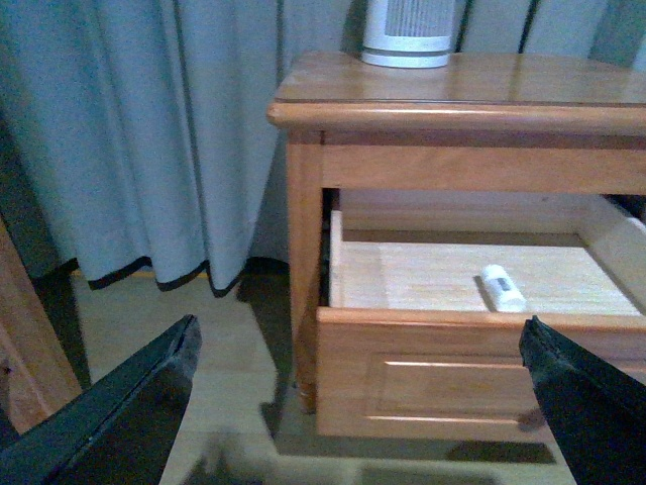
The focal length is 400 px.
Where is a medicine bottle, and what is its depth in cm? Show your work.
Pixel: (501, 288)
Edge pixels: (489, 299), (514, 283)
Span in pixels = sqrt((514 - 489)^2 + (299 - 283)^2) = 30 px
Actual span: about 2.9 cm
Depth = focal length * actual span / span in pixels = 400 * 2.9 / 30 = 38.7 cm
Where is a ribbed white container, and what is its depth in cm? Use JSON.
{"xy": [408, 30], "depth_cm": 52.5}
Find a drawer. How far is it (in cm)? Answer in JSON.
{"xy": [473, 354], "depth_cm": 30.5}
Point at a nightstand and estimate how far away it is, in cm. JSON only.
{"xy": [304, 232], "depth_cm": 41.7}
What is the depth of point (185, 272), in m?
0.88
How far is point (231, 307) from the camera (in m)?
0.88
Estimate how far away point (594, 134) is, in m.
0.36
